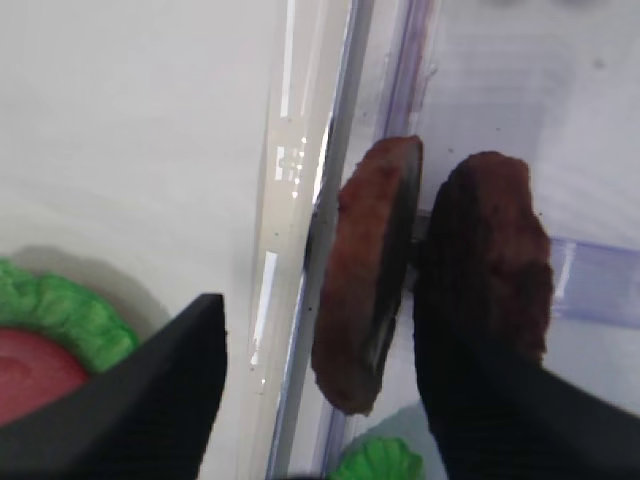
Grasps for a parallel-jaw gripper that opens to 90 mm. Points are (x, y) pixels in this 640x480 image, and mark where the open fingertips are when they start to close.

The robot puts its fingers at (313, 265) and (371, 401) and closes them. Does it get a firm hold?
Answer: No

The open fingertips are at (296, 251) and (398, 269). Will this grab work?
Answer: Yes

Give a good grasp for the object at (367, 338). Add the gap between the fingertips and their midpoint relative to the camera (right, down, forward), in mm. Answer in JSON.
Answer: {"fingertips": [[286, 247], [409, 274]], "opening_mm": 38, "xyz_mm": [8, 11, 147]}

